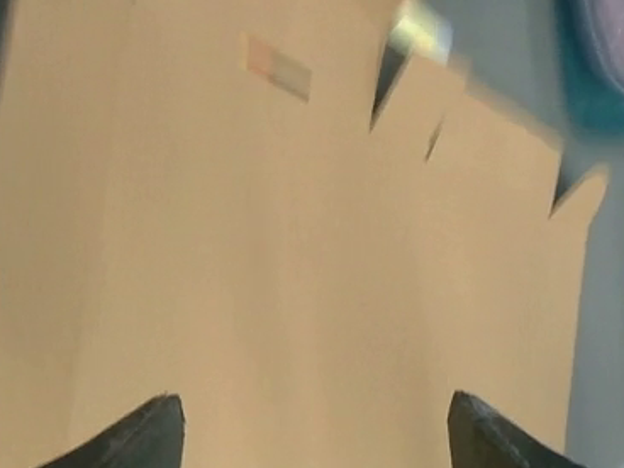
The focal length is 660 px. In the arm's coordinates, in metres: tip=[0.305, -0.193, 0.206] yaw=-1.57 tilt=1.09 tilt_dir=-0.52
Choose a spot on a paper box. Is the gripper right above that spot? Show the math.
Paper box: pixel (219, 229)
Where the gripper would land: (34, 372)
Error right in the image ≈ 0.101 m
Error up in the image ≈ 0.070 m
Image right, in the arm's axes = (cos(yaw), sin(yaw)) = (cos(-1.57), sin(-1.57)) = (0.001, -1.000)
Image up, in the arm's axes = (-sin(yaw), cos(yaw)) = (1.000, 0.001)
Move = error right × image right + error up × image up = 0.101 × (0.001, -1.000) + 0.070 × (1.000, 0.001) = (0.070, -0.101) m
Goal = tip + move = (0.305, -0.193) + (0.070, -0.101) = (0.375, -0.294) m
Length of the move = √(0.070² + (-0.101)²) = 0.123 m
Lined up (within 0.02 m)? 0.123 ≥ 0.02, so no
